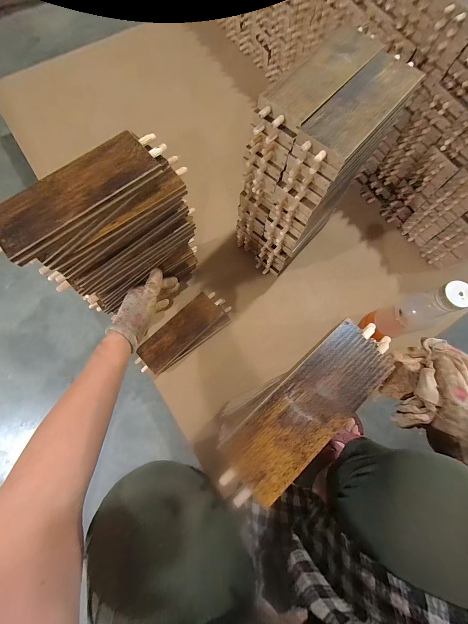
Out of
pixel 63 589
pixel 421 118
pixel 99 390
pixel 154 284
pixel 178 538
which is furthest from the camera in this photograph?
pixel 421 118

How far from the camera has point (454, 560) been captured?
190 millimetres

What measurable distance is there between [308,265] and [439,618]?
1.674 feet

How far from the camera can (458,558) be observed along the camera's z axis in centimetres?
18.9

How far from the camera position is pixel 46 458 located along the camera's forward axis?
25.0 centimetres

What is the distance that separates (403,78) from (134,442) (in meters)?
0.79

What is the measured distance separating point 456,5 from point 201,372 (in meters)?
0.68

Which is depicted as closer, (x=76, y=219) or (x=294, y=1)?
(x=76, y=219)

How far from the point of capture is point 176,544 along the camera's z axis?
23.0 cm

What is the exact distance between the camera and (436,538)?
0.20 meters

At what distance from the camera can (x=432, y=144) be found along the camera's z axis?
0.46 metres

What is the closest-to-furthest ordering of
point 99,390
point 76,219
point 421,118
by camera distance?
point 76,219 → point 99,390 → point 421,118

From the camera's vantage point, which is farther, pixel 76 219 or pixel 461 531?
pixel 76 219

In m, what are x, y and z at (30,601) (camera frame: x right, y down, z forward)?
(-0.136, 0.194, 0.171)

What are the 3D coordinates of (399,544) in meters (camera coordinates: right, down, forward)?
(0.139, 0.196, 0.215)

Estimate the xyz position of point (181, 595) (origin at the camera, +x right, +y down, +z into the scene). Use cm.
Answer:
(-4.6, 25.0, 22.5)

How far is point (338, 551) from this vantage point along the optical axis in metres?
0.26

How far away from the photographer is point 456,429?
0.908 feet

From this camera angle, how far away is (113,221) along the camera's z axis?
11.46 inches

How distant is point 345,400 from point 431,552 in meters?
0.12

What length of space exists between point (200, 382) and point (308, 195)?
1.255ft

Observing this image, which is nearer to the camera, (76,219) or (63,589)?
(63,589)

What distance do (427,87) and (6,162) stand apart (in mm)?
1105
